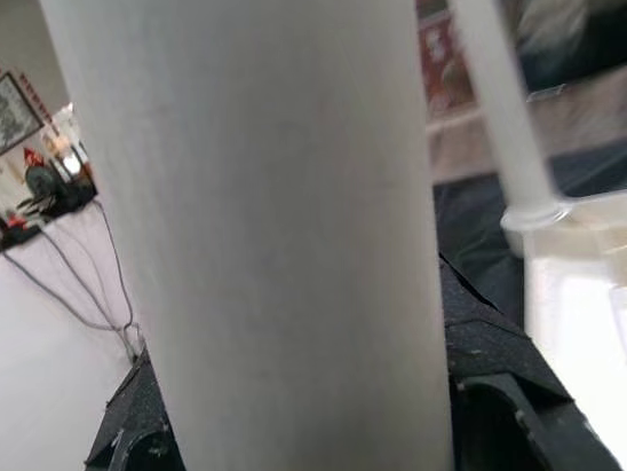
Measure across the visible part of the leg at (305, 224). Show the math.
True size ≈ 4.1 cm
Opposite edges: (114, 241), (433, 213)
Apparent size = sqrt((433 - 114)^2 + (241 - 213)^2) = 320 px
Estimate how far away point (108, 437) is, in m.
0.062
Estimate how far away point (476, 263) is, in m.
0.466
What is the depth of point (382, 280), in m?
0.055
